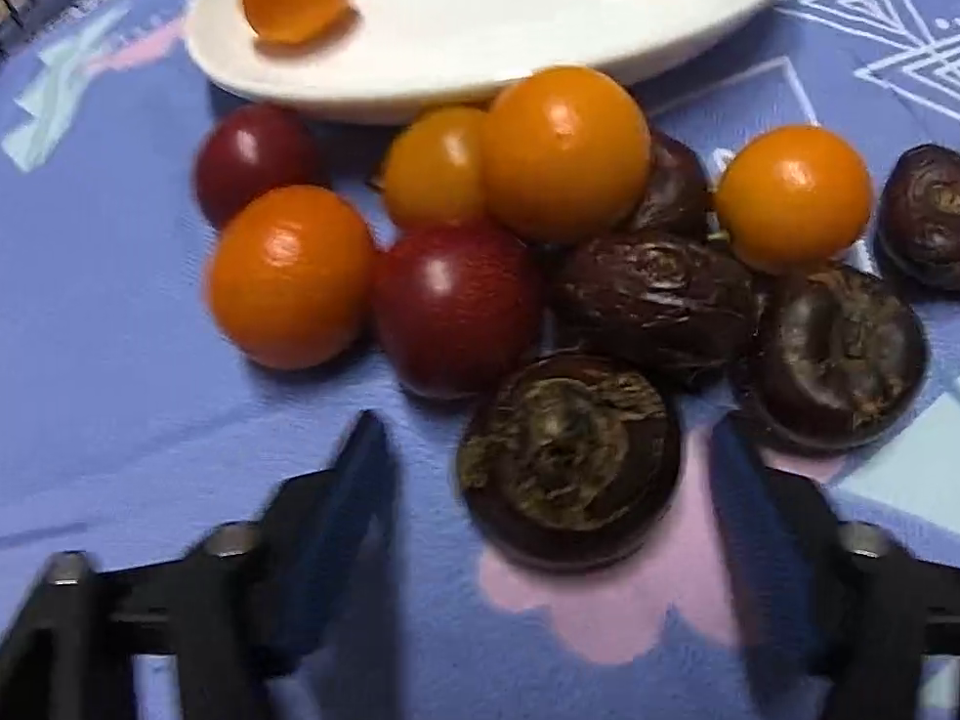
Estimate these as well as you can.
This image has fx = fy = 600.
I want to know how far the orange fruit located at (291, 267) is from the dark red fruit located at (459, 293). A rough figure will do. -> 38 millimetres
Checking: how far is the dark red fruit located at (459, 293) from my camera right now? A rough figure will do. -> 111 millimetres
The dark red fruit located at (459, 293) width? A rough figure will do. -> 33 millimetres
